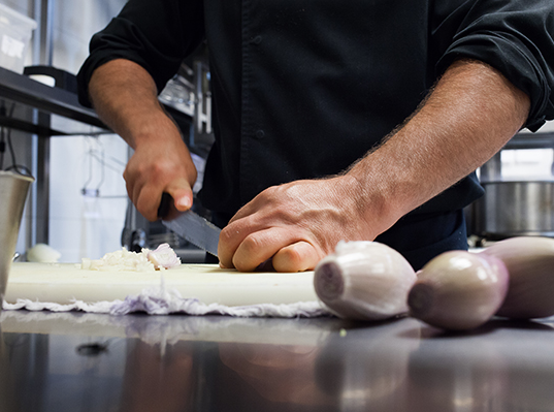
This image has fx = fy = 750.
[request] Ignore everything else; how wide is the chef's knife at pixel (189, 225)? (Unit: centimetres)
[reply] 4cm.
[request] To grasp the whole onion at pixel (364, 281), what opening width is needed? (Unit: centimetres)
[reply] 6cm.
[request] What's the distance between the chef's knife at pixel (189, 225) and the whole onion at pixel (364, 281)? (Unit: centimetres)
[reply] 55cm.
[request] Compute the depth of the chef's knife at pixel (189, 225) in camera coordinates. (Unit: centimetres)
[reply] 106cm.
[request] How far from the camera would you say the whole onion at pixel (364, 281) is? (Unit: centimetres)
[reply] 54cm.
